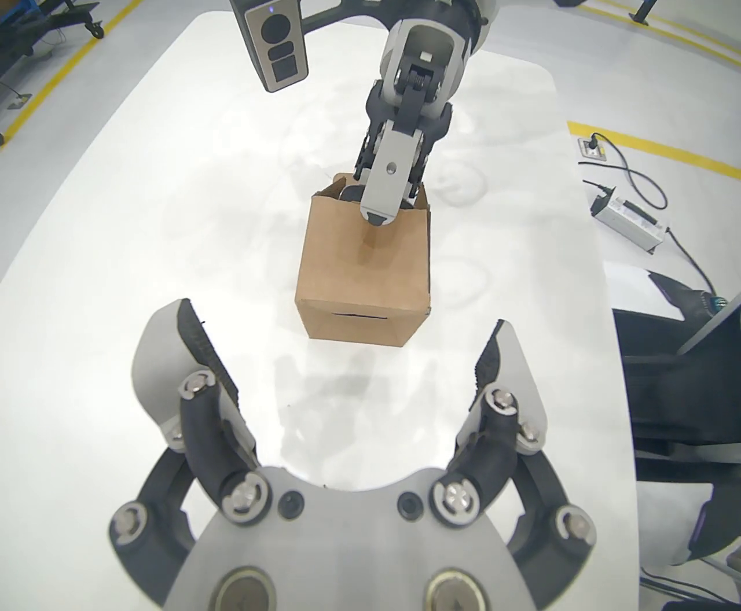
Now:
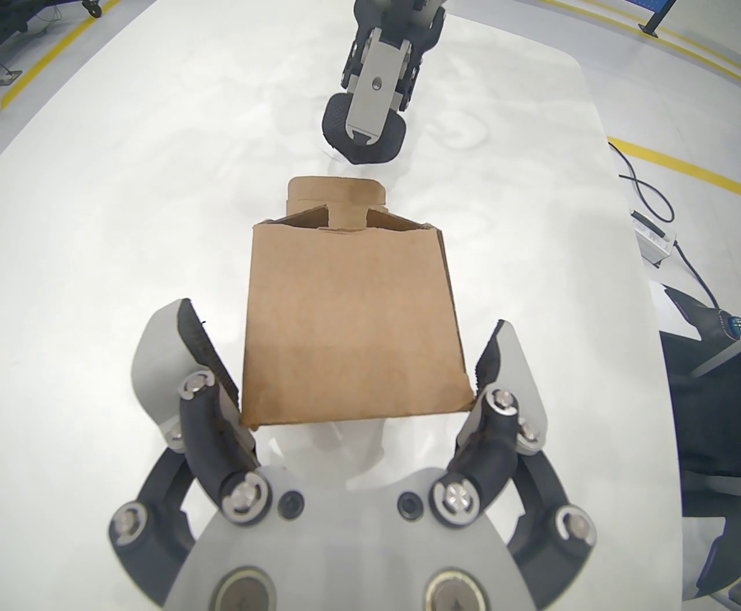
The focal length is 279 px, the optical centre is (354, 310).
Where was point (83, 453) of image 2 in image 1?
hidden
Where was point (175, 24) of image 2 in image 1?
[195, 66]
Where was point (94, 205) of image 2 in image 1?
[153, 229]
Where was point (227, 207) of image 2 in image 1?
[258, 226]
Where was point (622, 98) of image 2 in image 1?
[612, 90]
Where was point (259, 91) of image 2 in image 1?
[274, 127]
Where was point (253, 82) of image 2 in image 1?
[268, 119]
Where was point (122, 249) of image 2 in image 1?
[180, 263]
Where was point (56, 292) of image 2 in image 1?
[132, 298]
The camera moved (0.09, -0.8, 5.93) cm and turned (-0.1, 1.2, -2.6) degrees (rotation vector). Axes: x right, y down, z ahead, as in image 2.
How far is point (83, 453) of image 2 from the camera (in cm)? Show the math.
Same point in image 1: hidden, so can't triangulate
Depth by eye ≈ 14.3 cm
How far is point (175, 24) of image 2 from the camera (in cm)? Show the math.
Same point in image 1: (195, 66)
Lens distortion: too large to triangulate
Depth by eye ≈ 30.0 cm
